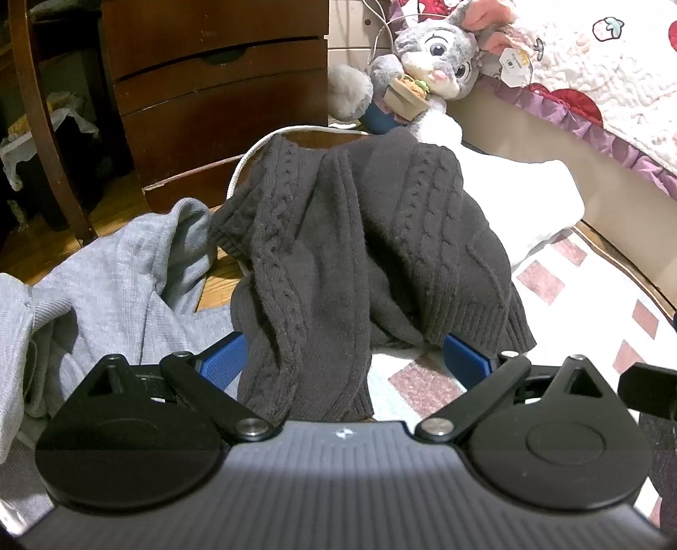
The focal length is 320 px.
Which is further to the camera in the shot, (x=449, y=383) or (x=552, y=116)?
(x=552, y=116)

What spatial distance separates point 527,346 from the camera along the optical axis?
12.68 inches

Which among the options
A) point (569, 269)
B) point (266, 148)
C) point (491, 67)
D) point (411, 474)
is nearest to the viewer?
point (411, 474)

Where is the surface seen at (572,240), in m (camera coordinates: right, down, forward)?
(0.436, -0.048, 0.484)

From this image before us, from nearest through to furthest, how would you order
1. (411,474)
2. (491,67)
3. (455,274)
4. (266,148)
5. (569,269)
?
(411,474) → (455,274) → (266,148) → (569,269) → (491,67)

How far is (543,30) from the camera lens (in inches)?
16.35

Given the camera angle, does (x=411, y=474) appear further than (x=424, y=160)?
No

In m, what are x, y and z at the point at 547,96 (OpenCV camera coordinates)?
(0.425, -0.350, 0.485)

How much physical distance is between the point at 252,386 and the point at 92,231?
1.010 ft

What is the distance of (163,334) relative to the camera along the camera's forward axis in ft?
0.957

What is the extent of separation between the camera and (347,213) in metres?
0.330

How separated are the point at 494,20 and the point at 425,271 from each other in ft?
1.874

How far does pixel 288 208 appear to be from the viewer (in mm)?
315

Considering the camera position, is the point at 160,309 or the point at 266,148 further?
the point at 266,148

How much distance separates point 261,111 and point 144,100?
19.6cm

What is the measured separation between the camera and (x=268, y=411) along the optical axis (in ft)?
0.844

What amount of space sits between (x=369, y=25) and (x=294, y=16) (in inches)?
14.73

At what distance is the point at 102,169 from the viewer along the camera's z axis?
56.5 cm

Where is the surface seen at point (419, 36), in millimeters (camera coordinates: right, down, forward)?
(167, -496, 542)

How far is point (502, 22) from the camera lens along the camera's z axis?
0.437 metres

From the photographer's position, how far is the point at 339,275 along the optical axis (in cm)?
32.0

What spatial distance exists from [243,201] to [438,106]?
49.1 centimetres

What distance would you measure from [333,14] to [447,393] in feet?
2.655
